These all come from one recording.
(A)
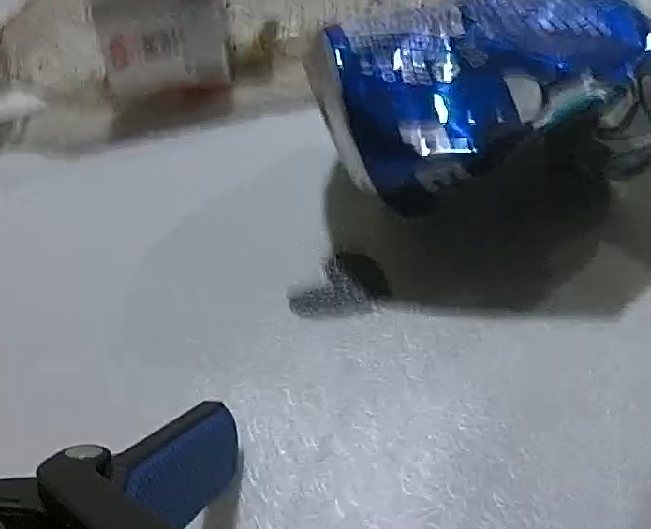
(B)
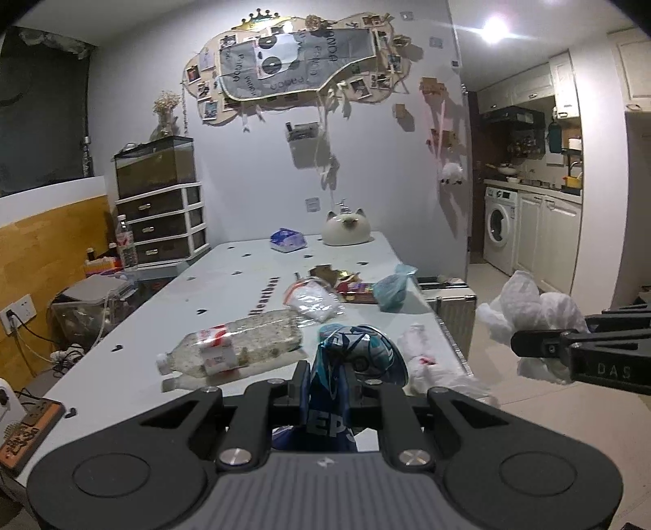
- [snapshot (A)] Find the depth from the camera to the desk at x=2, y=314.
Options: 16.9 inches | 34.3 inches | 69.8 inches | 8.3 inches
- 8.3 inches
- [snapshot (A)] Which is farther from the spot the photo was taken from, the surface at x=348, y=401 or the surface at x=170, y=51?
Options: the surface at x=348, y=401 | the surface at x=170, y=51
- the surface at x=170, y=51
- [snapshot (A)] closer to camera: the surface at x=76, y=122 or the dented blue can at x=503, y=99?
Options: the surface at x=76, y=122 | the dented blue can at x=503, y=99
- the dented blue can at x=503, y=99
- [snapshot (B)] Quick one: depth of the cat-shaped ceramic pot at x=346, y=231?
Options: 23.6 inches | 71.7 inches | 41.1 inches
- 41.1 inches
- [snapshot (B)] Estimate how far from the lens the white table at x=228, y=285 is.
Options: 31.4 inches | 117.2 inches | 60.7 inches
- 31.4 inches
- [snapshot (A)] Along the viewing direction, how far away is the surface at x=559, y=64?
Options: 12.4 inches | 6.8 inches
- 6.8 inches
